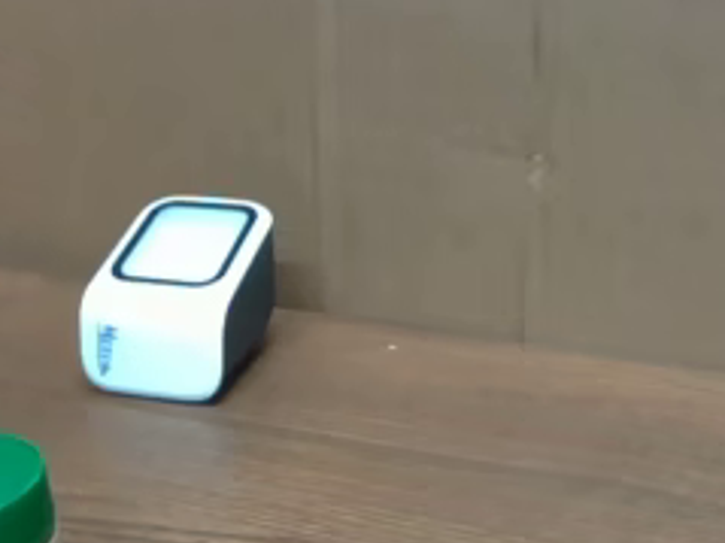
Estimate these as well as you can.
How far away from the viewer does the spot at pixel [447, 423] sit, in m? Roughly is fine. 0.54 metres
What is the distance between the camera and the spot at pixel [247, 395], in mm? 583 millimetres
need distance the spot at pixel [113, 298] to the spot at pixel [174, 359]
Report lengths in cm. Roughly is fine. 5 centimetres
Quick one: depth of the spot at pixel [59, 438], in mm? 538 millimetres
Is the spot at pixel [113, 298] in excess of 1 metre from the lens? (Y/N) N
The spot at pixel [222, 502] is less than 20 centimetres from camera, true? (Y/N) N
